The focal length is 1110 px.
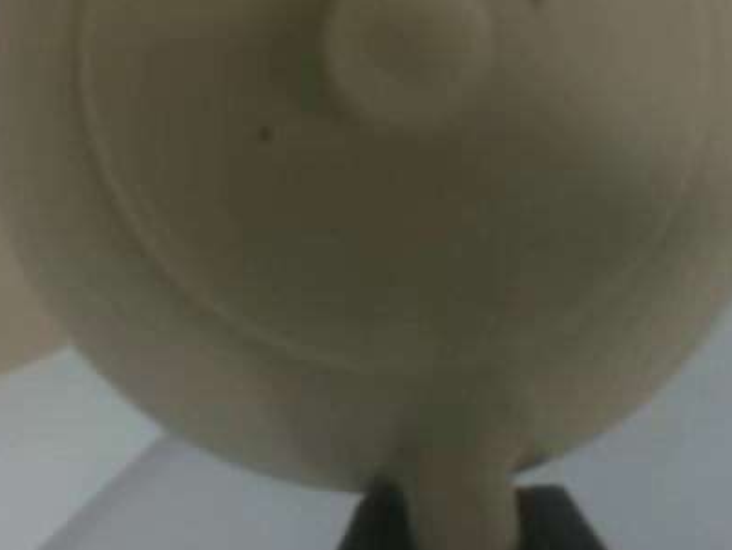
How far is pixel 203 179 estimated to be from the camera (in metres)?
0.13

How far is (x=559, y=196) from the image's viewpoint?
128 mm

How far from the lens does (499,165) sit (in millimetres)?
128

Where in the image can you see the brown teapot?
[402,147]

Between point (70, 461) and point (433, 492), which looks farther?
point (70, 461)

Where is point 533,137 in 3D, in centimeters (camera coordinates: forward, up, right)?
(12.8, 1.6, 1.9)

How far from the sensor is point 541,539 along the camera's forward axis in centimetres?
10.2

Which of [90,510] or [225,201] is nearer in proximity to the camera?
[225,201]

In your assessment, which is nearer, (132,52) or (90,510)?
(132,52)

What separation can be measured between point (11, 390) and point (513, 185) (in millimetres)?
273

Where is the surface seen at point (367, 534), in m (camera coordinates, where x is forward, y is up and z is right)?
(0.105, -0.024, 0.000)

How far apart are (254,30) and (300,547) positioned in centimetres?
44.5

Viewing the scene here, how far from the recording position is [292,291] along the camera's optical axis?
5.04 inches

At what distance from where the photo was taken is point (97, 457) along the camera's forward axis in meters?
0.48

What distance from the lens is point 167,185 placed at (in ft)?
0.42

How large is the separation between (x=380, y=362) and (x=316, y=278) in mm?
12

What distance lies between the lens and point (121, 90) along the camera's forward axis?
0.416ft

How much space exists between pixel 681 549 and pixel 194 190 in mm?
405
